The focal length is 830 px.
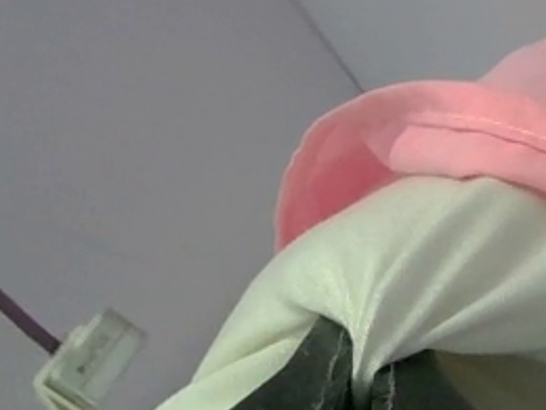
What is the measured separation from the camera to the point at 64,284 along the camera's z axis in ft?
2.39

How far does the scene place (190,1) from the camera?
74.5cm

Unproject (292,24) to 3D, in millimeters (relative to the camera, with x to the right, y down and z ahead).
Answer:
(20, -170, 788)

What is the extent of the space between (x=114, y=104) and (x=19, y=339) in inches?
8.27

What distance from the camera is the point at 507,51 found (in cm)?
58.5

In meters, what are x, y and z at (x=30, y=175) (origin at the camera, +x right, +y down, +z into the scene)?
(-0.194, -0.023, 0.709)

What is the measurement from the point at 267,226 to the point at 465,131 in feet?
2.15

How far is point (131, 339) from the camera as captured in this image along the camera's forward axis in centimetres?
38.7

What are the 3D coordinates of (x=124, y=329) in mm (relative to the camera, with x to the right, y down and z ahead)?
(-65, 56, 386)

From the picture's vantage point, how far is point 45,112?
708 mm

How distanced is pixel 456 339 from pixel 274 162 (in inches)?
26.90

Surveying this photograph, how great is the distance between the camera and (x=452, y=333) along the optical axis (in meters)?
0.12

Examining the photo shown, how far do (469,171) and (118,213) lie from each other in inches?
24.43

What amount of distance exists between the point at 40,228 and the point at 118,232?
63mm

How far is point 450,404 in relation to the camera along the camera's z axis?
0.09 m

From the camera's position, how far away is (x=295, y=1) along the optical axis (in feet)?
2.53

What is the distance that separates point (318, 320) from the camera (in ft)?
0.42

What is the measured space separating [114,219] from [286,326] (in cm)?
61.7
